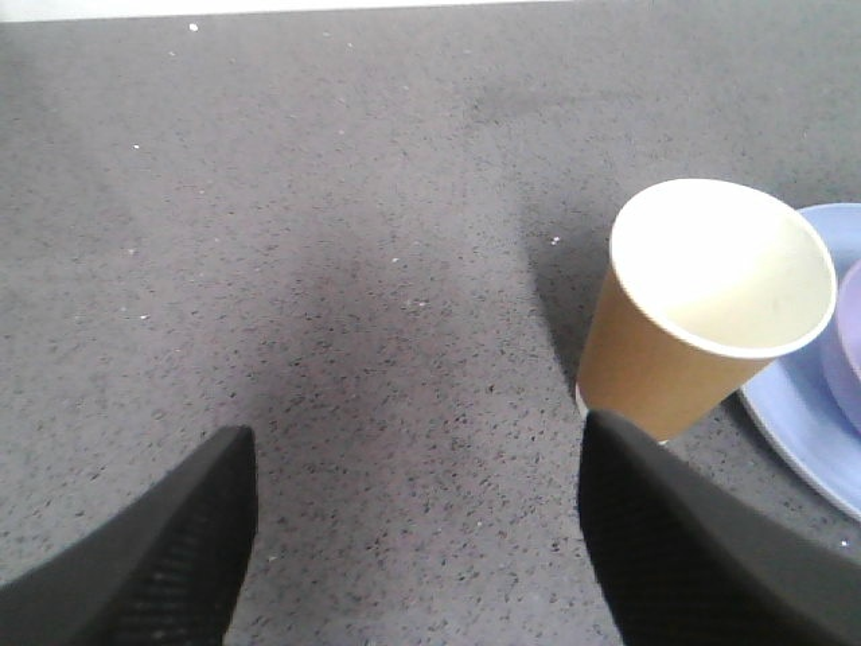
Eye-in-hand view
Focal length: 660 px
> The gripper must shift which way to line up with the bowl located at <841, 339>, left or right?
right
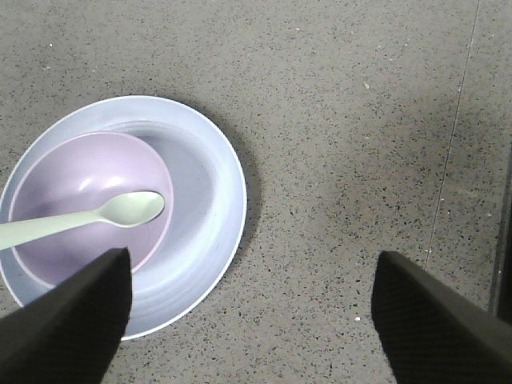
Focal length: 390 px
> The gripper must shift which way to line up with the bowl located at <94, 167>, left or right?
left
